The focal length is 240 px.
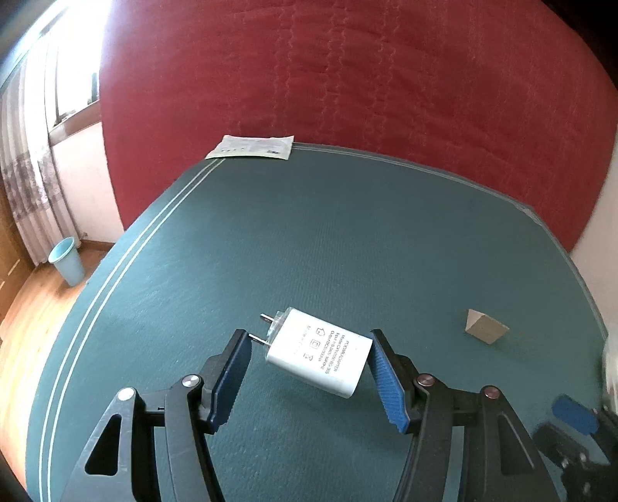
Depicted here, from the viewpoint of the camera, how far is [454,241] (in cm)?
24.6

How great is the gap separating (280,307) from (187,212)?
0.169m

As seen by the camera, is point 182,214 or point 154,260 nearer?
point 154,260

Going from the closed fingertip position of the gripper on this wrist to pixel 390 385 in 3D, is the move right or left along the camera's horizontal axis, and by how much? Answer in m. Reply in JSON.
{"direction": "right", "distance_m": 0.031}

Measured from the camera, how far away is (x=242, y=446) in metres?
0.103

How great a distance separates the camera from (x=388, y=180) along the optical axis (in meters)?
0.330

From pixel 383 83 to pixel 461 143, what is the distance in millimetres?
218

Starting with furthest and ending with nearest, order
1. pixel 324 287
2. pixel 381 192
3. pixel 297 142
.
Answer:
pixel 297 142
pixel 381 192
pixel 324 287

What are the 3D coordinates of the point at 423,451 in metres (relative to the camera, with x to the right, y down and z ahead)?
(0.029, 0.047, 0.043)

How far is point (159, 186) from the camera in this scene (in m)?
0.510

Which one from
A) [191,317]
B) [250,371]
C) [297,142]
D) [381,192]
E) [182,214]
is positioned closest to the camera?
[250,371]

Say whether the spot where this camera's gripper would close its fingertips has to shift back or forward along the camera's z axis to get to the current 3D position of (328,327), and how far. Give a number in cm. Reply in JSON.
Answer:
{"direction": "back", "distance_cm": 1.8}

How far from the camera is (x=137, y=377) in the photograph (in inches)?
4.67

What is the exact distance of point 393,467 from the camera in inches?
3.84

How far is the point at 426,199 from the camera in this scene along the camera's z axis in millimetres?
305

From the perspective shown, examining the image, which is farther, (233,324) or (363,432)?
(233,324)

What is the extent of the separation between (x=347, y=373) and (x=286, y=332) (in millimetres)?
35

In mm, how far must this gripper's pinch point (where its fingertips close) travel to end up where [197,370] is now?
77

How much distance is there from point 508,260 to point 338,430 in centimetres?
29.7

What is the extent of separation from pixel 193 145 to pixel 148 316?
17.83 inches

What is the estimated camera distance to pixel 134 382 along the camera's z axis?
0.115m

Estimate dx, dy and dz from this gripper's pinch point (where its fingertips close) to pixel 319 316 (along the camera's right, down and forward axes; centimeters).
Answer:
(0.7, -0.2, 3.8)

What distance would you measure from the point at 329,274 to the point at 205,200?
7.08 inches

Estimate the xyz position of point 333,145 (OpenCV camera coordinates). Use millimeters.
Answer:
(44, -239, 407)

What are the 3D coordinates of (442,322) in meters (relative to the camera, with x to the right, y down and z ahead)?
(0.108, 0.041, 0.171)

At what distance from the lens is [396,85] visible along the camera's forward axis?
13.19 inches
